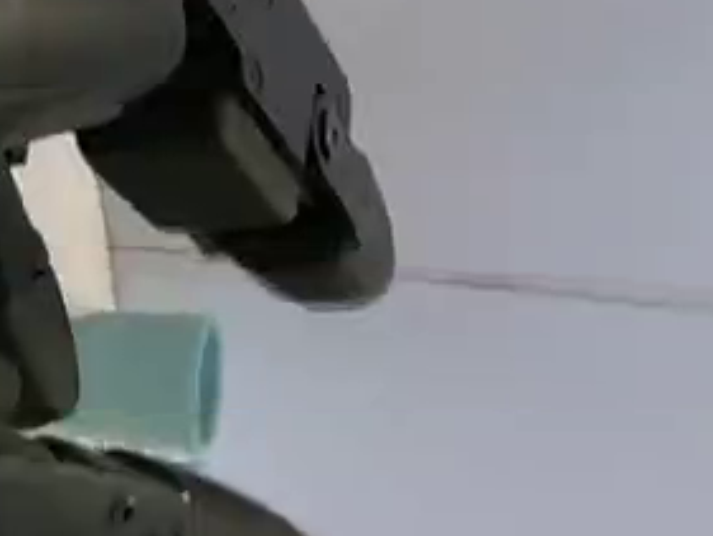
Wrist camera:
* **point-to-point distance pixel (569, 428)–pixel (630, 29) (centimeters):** 25.5
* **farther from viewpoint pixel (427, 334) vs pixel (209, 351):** pixel (427, 334)
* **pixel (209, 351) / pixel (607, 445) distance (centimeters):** 28.5
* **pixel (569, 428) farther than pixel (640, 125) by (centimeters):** 10.0
